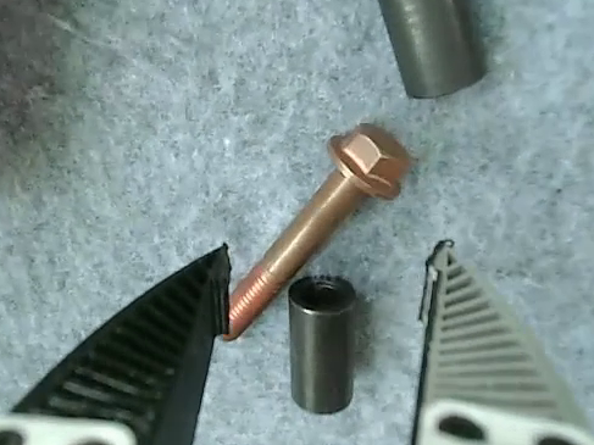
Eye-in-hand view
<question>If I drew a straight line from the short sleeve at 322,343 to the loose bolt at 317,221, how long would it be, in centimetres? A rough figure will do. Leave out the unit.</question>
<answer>3</answer>
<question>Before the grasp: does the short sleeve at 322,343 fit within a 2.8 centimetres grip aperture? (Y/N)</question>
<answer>Y</answer>
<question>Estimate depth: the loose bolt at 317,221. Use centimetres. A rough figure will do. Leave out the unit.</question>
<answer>14</answer>
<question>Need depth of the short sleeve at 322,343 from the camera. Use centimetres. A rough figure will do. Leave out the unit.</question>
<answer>14</answer>
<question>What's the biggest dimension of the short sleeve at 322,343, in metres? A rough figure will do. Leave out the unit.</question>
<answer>0.04</answer>
